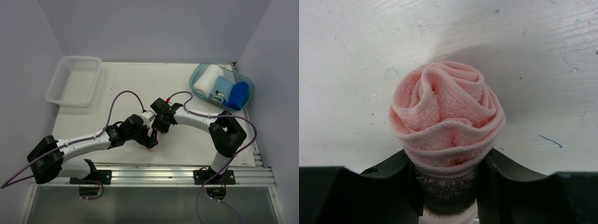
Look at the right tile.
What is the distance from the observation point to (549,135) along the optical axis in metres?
0.156

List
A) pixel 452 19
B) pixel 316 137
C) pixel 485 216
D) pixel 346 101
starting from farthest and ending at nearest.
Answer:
pixel 316 137
pixel 346 101
pixel 452 19
pixel 485 216

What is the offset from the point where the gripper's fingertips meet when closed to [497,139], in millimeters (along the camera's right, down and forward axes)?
(45, 5, 25)

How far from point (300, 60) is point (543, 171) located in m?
0.268

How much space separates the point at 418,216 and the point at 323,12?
165mm

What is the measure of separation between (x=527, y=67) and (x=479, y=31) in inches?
1.62

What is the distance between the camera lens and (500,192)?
0.197 feet

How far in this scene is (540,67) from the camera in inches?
4.91

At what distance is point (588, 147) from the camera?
0.503ft

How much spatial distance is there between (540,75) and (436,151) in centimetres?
9.2

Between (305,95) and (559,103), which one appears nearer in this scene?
(559,103)

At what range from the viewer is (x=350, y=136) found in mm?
239

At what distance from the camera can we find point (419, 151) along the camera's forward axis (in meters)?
0.088

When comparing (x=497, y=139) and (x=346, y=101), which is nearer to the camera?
(x=497, y=139)

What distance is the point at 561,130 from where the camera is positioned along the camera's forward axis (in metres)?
0.151

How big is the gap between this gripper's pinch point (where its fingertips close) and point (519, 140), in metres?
0.066

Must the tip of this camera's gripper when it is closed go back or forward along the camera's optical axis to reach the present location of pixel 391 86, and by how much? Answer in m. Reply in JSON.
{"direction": "forward", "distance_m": 0.020}

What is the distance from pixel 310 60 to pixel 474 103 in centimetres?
17.8

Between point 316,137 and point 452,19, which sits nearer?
point 452,19

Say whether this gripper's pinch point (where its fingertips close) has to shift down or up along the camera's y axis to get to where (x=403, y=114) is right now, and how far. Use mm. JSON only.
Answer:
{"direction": "up", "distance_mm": 18}

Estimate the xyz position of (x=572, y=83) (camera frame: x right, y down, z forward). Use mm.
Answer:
(83, -22, 126)

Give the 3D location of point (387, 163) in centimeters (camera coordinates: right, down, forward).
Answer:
(-2.9, 2.2, 8.4)

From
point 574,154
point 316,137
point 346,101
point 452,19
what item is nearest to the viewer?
point 452,19

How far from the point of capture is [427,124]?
91mm

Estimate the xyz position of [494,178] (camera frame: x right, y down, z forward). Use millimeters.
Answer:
(16, 24, 68)

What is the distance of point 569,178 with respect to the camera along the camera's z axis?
3.3cm

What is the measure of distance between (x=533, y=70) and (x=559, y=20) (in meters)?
0.033
